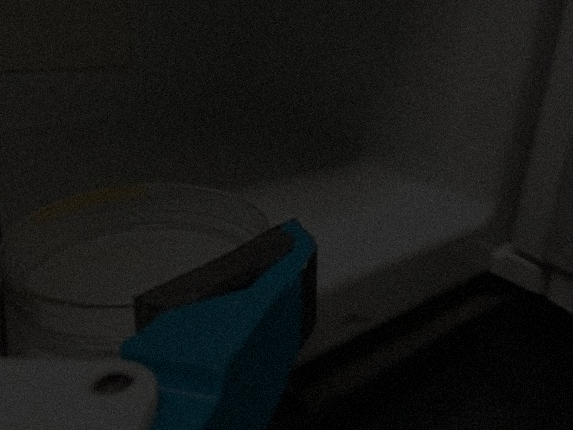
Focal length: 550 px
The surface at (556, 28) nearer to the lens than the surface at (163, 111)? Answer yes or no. yes
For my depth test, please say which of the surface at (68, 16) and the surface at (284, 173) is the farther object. the surface at (68, 16)
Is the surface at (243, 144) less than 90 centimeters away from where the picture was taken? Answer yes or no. yes
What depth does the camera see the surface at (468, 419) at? 24.7 centimeters
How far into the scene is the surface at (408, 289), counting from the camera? 25.7 centimeters
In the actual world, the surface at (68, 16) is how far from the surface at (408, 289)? 29.3 centimeters
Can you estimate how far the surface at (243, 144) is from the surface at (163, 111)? 10.1 centimeters
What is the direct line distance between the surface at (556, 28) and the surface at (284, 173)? 16.0 centimeters
